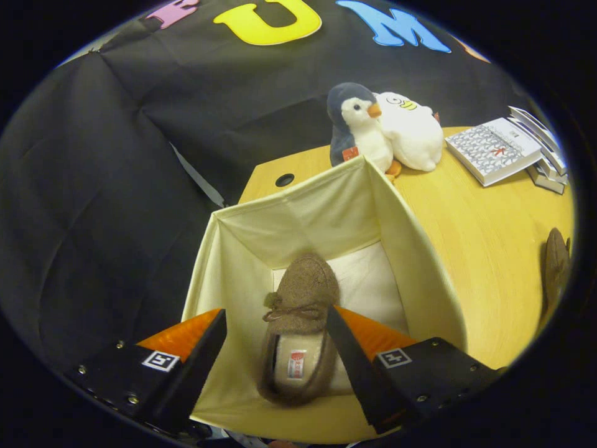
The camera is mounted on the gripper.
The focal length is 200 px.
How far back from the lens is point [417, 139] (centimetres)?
29.4 cm

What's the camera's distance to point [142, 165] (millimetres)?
445 mm

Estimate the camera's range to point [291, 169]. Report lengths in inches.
22.7 in

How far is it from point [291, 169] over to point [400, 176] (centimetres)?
31.8 cm

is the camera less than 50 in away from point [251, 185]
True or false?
True

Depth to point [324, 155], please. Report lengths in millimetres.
552 mm

